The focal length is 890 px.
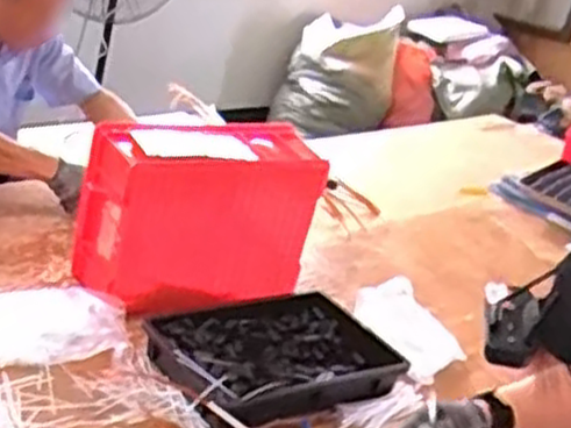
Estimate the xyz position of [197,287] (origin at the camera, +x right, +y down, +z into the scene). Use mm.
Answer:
(-147, 123, 1485)

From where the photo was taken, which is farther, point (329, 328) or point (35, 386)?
point (329, 328)

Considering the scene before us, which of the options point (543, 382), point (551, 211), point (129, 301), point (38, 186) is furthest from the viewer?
point (551, 211)

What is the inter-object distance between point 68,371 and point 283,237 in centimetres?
45.7

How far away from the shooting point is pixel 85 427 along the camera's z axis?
1.193 metres

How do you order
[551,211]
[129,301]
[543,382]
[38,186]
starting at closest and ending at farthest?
1. [543,382]
2. [129,301]
3. [38,186]
4. [551,211]

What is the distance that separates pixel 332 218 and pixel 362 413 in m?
0.765

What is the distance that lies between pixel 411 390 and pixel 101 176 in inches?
23.69

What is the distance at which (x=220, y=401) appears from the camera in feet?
4.097

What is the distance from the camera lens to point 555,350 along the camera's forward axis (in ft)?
2.966

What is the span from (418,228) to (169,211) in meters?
0.837

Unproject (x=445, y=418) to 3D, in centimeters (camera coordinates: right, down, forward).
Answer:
(20.6, 26.4, 118.1)

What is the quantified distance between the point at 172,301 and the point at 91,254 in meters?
0.159

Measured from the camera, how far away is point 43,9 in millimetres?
1758

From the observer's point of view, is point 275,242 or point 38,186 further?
point 38,186

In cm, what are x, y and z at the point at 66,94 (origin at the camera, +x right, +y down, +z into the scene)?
(-49.7, -27.2, 200.5)

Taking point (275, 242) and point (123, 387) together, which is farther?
point (275, 242)

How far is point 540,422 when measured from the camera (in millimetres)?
1247

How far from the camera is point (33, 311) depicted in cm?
138.2

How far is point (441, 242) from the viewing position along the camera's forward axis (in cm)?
202.0

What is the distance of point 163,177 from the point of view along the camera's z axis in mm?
1410

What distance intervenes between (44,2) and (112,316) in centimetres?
73.2

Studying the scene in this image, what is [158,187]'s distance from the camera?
1.408 m
